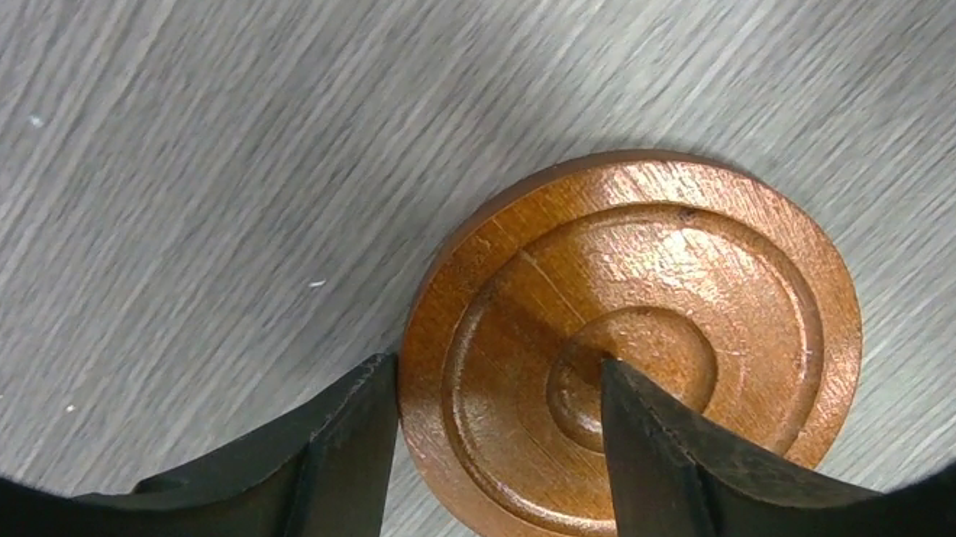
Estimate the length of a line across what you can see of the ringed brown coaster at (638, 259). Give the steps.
Physical size ≈ 10.7 cm
Edge pixels: (411, 454), (829, 240)
Apparent size = √((829 - 411)² + (454 - 240)²) = 470 px
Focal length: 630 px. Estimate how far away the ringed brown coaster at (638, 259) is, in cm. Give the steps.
Distance = focal length · physical size / apparent size = 630 · 10.7 / 470 = 14.3 cm
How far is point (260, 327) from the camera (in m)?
0.143
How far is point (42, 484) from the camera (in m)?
0.155
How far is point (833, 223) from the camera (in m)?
0.144
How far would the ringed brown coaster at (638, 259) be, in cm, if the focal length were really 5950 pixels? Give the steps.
Distance = focal length · physical size / apparent size = 5950 · 10.7 / 470 = 135.5 cm
